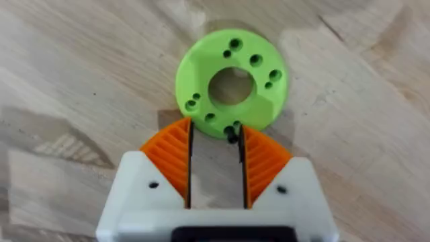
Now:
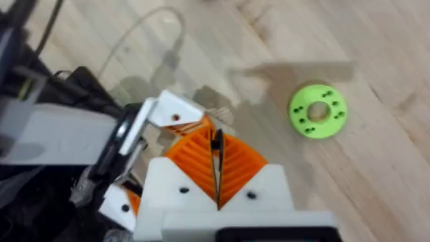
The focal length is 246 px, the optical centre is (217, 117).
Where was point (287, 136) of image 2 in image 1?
[197, 148]
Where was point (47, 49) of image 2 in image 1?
out of view
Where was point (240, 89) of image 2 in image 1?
[75, 89]
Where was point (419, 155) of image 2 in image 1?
[420, 118]
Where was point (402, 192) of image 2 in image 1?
[400, 179]
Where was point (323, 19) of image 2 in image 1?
out of view
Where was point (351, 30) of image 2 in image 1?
out of view
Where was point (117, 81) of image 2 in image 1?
out of view
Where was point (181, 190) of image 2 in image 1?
on the gripper
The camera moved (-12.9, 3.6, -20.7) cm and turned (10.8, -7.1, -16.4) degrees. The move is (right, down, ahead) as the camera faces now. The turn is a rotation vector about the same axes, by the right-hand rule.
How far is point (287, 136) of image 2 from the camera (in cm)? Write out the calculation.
In image 1: (197, 148)
Lens distortion: small
Corrected for the turn = (197, 148) rotated by (-10.8, 7.1, 16.4) degrees = (212, 193)
Disparity in x = 212 − 287 = -75 px
Pixels from centre = 212 − 217 = -5 px
Depth = (focal length × move right − pixels from centre × move ahead) ÷ disparity = (246 × (-12.9) − (-5) × (-20.7)) ÷ (-75) = (-3173.4 − 103.5) ÷ (-75) = -3276.9 ÷ (-75) = 43.7 cm
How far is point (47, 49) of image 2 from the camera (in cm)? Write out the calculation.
In image 1: out of view, so can't triangulate
Estimated depth ≈ 48.5 cm
